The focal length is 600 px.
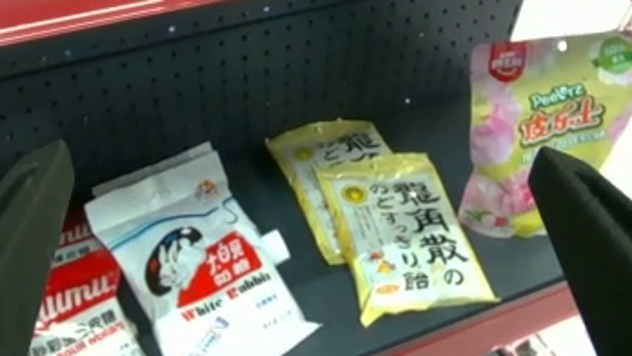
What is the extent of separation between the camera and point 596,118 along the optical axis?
1.876ft

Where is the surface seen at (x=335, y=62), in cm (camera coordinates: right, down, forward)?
(2.0, -12.7, 67.2)

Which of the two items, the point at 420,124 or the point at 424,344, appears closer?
the point at 424,344

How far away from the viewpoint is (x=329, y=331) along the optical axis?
537 millimetres

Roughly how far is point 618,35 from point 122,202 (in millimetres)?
475

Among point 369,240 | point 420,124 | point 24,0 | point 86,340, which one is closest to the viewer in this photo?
point 24,0

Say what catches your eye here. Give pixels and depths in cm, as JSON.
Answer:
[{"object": "snack bags", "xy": [198, 291], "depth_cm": 51.4}]

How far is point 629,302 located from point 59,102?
545 millimetres

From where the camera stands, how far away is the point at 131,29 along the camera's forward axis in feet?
1.767

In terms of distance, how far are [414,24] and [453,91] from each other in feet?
0.440

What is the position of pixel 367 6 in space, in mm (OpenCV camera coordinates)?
(54, -181, 643)

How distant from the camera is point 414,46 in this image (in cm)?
71.1

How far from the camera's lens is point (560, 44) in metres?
0.552

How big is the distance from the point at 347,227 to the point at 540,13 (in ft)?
1.309

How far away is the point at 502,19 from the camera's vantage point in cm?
74.8

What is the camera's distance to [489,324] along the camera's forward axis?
57.6cm

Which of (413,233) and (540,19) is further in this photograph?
(540,19)

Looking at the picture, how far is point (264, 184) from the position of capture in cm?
65.2
